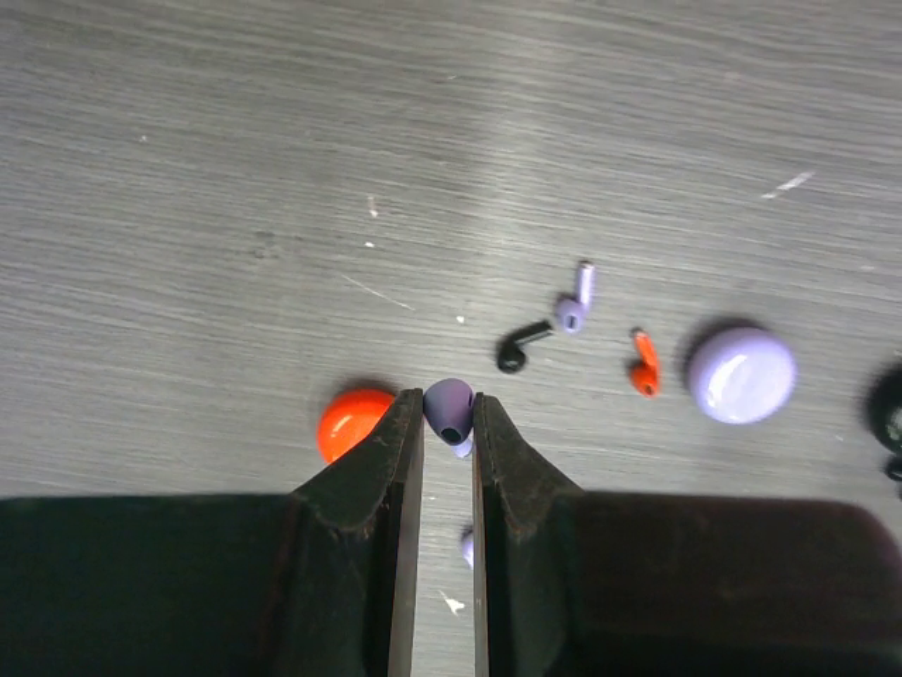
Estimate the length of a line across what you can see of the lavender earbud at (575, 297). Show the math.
Real size: about 3.2 cm
Endpoints: (565, 330), (586, 263)
Size in the image = sqrt((586 - 565)^2 + (330 - 263)^2) = 70 px
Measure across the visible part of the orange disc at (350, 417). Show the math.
Real size: about 4.0 cm
Endpoints: (320, 448), (377, 391)
Size in the image = sqrt((377 - 320)^2 + (448 - 391)^2) = 81 px
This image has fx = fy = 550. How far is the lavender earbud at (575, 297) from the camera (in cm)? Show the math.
Depth = focal length * real size / size in the image = 550 * 3.2 / 70 = 25.1 cm
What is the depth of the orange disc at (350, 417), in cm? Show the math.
Depth = focal length * real size / size in the image = 550 * 4.0 / 81 = 27.2 cm
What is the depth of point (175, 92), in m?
0.226
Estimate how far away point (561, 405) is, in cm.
28.6
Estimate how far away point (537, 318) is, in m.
0.268
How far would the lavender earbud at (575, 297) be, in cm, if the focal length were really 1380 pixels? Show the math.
Depth = focal length * real size / size in the image = 1380 * 3.2 / 70 = 63.1 cm
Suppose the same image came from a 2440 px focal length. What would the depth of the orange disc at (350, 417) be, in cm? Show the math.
Depth = focal length * real size / size in the image = 2440 * 4.0 / 81 = 120.5 cm
